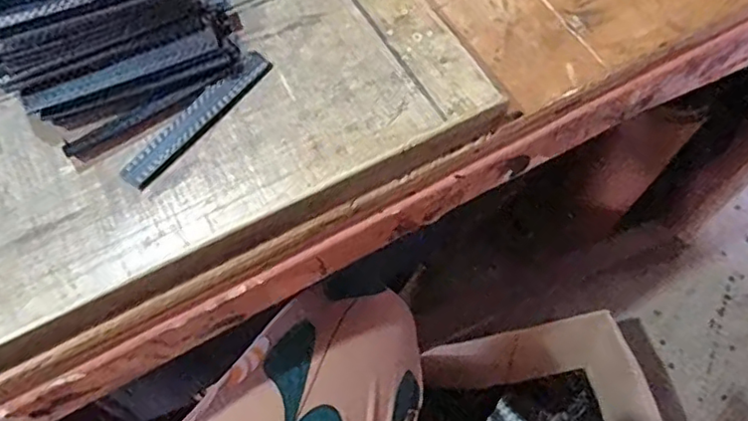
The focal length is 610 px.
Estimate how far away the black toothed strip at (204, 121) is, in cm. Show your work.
Endpoints: (127, 183), (263, 56)
Actual size: about 9.1 cm
Size in pixels = sqrt((263 - 127)^2 + (183 - 56)^2) = 186 px
Depth = focal length * actual size / size in pixels = 610 * 9.1 / 186 = 29.8 cm
